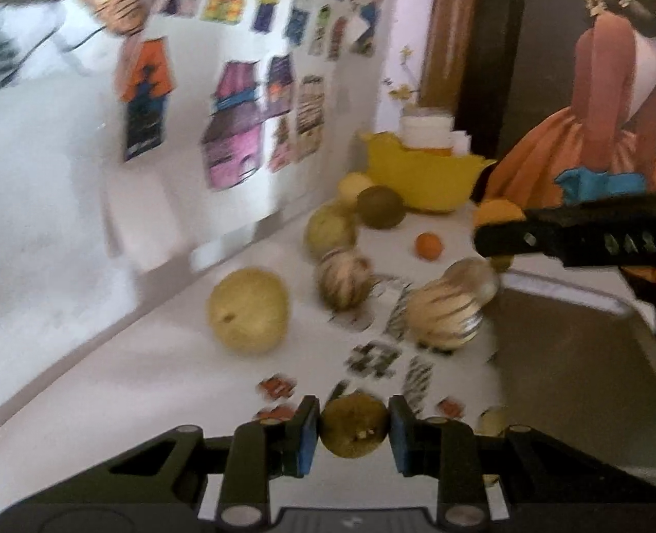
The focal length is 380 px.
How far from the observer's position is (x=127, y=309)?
0.248 meters

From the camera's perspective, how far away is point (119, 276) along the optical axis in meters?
0.235

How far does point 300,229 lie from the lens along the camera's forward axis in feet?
1.445

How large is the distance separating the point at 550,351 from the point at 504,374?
2.84 inches

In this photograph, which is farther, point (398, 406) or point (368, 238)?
point (368, 238)

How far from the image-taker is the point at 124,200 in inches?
8.52

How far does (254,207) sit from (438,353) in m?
0.212

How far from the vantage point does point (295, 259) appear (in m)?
0.371

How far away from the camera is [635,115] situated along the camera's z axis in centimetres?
62.3

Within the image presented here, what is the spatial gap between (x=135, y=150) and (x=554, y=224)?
0.236m

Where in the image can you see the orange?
[495,211]

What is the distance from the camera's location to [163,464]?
79 mm

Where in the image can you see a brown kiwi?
[381, 207]

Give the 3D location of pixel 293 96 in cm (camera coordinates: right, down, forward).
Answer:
(-3.7, -17.9, 37.1)

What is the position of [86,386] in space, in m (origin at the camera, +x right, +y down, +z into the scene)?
(-0.145, 0.066, 0.185)

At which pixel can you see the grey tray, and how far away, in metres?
(580, 347), 0.290 metres

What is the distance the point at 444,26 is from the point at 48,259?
0.685 m

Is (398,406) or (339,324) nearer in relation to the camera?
(398,406)

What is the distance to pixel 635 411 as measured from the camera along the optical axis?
0.212 metres

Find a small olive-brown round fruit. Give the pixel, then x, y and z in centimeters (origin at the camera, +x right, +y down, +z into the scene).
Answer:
(355, 430), at (0.9, 5.5, 11.9)

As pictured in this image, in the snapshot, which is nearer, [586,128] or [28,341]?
[28,341]
